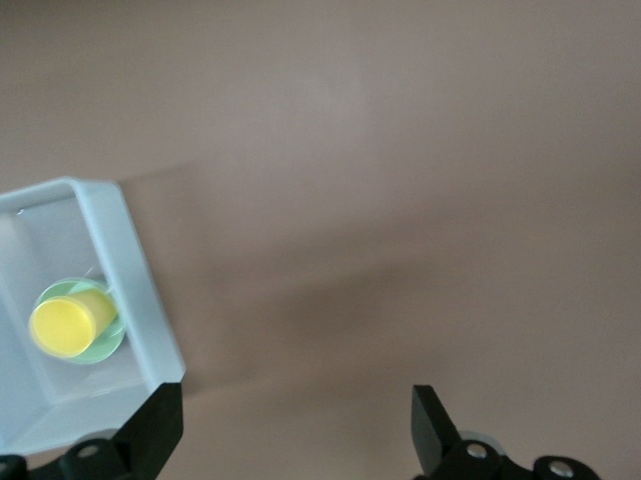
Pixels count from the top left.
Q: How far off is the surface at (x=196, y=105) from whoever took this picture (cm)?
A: Its depth is about 50.6 cm.
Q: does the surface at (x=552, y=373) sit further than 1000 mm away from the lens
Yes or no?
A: No.
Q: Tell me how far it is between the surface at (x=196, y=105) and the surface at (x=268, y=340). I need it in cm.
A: About 34.7 cm, straight-line.
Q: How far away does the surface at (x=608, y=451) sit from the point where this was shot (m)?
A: 0.618 m or so.
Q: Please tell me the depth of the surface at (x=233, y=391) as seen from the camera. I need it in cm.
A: Depth: 60.7 cm.
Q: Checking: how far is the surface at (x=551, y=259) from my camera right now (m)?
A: 0.548 m, roughly.
